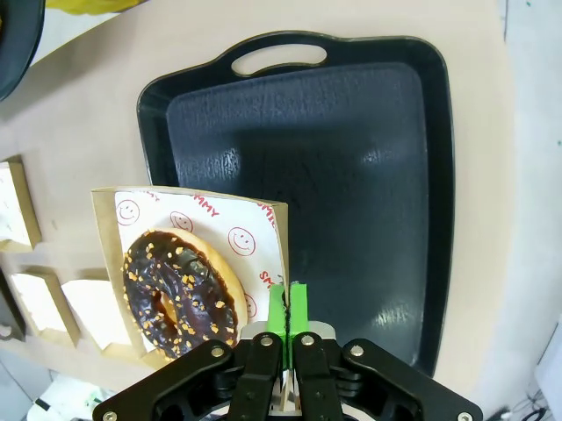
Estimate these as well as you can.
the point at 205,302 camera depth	16cm.
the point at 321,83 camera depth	27cm.
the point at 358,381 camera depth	9cm.
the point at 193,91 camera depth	29cm.
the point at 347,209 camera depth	30cm.
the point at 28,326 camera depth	51cm.
